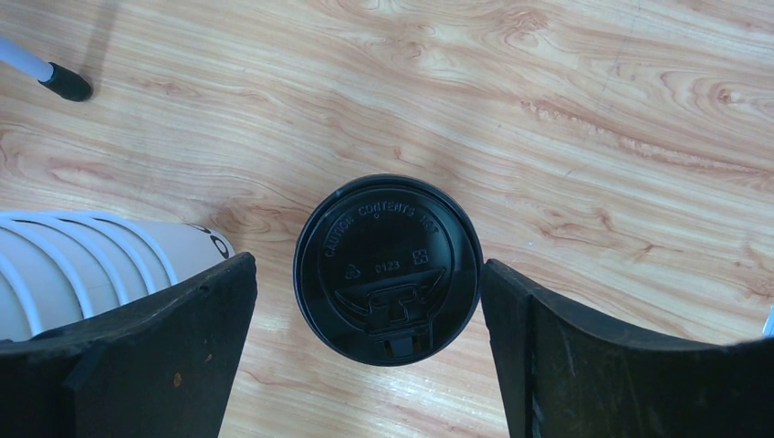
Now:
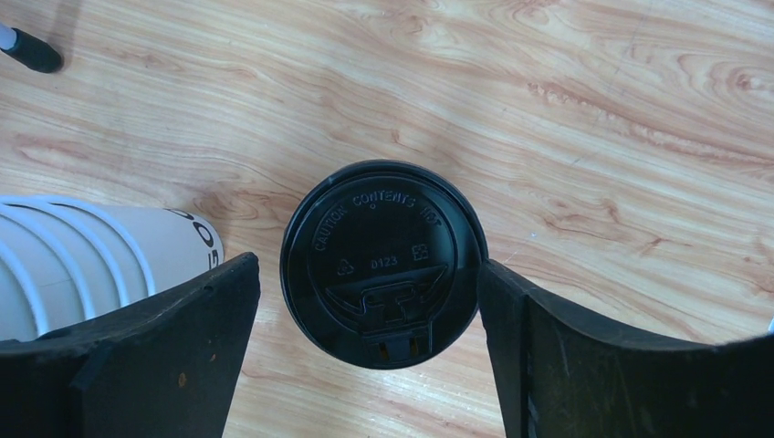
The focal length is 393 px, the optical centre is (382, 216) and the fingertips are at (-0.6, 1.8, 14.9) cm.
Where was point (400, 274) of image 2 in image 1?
[402, 277]
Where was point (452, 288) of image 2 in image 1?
[449, 290]
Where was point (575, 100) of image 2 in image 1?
[566, 116]
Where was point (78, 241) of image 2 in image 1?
[115, 252]
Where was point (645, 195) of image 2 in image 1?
[636, 204]
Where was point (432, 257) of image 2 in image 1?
[431, 261]
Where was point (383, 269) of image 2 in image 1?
[387, 273]
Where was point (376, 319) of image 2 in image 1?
[381, 319]
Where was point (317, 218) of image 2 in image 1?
[326, 227]
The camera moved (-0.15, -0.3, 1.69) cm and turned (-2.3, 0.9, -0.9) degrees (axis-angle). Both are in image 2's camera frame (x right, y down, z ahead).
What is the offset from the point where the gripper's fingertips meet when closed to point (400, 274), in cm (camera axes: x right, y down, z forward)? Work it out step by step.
Match in image 1: (402, 277)
Lens distortion: small
With the camera's turn undone = (402, 277) rotated by (2.3, -0.9, 0.9) degrees = (395, 261)
Shift in y = 261 - 274 = -13 px
Pixels from centre = 261 - 216 = 45 px
Depth = (focal length * move down - pixels from centre * move ahead) / shift = (393 * (-0.3) - 45 * 1.69) / (-13) = (-117.9 - 76.05) / (-13) = -193.95 / (-13) = 14.9 cm
Right of the camera = (x - centre x) * depth / focal length = (400 - 382) * 14.9 / 393 = 0.7 cm
Down from the camera = (y - centre y) * depth / focal length = (274 - 216) * 14.9 / 393 = 2.2 cm
Offset = (right, down, depth) - fingertips = (0.7, 2.2, 14.9) - (-0.6, 1.8, 14.9) = (1.3, 0.4, 0.0) cm
Would closing now pinch that exact spot? yes
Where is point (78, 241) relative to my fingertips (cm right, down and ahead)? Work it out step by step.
Match in image 1: (115, 252)
Lens distortion: small
With the camera's turn undone = (115, 252) rotated by (2.3, -0.9, 0.9) degrees = (106, 232)
Shift in x = 106 - 78 = 28 px
Pixels from centre = 106 - 382 = -276 px
Depth = (focal length * move right - pixels from centre * move ahead) / shift = (393 * (-0.15) - (-276) * 1.69) / 28 = (-58.95 - (-466.44)) / 28 = 407.49 / 28 = 14.6 cm
Right of the camera ~ -11.5 cm
Down from the camera ~ 0.9 cm
Offset = (right, down, depth) - fingertips = (-11.5, 0.9, 14.6) - (-0.6, 1.8, 14.9) = (-10.9, -0.9, -0.3) cm
Would closing now pinch that exact spot? no
